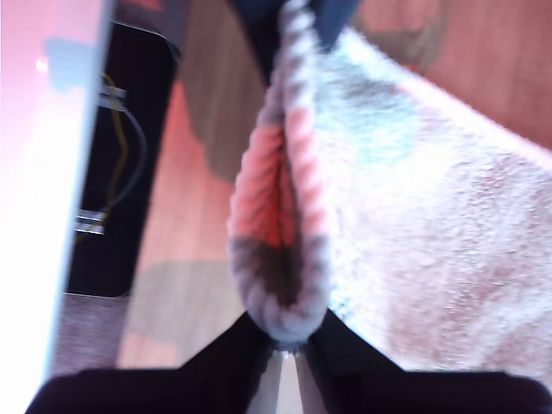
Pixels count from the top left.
(1) Depth-wise, pixel (33, 232) or pixel (138, 220): which comes first?
Solution: pixel (33, 232)
(2) Tell me the depth offset from pixel (259, 360) to pixel (5, 222). Round it.
Solution: ~8 cm
(3) Pixel (8, 329) — depth? Round it.
Solution: ~17 cm
